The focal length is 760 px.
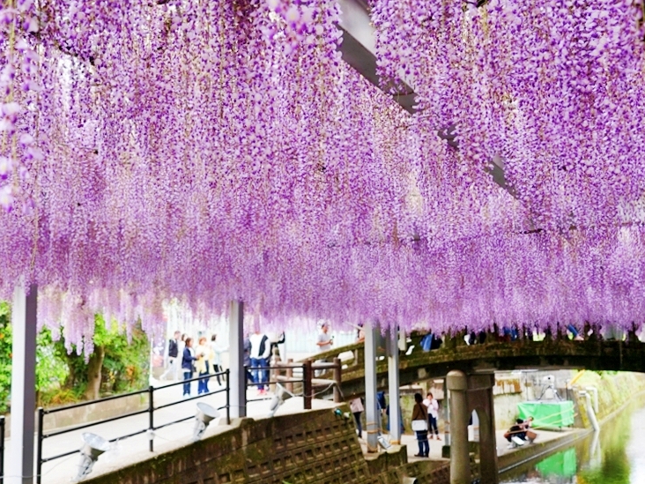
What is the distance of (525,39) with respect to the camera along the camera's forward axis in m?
3.91

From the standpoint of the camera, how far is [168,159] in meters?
5.26

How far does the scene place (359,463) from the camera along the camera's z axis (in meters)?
12.5

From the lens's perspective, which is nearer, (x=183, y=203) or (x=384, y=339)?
(x=183, y=203)

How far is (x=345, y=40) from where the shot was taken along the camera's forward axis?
4.01 meters

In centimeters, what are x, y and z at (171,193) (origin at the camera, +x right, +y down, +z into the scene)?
(-118, -38, 582)

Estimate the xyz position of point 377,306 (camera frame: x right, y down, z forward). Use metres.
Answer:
(0.81, 0.97, 11.48)

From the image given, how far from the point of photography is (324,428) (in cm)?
1159

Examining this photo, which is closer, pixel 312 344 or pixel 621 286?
pixel 621 286

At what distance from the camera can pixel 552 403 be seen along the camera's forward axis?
90.1 ft

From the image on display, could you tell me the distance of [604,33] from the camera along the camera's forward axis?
11.3 feet

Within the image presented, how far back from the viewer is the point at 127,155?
5280 mm

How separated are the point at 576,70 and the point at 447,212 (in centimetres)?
342

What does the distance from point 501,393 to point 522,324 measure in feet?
45.0

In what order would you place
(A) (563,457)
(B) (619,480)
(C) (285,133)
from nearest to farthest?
(C) (285,133), (B) (619,480), (A) (563,457)

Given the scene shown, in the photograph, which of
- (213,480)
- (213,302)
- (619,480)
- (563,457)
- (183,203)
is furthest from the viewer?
(563,457)

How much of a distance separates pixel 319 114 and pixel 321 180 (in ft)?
5.09

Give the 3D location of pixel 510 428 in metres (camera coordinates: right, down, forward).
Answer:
(5.47, 5.49, 22.87)

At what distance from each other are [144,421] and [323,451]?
284cm

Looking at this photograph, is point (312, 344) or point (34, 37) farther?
point (312, 344)

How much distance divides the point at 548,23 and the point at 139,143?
8.37 ft

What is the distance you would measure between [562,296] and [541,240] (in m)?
2.24

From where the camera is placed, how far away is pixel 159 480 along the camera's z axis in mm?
7523
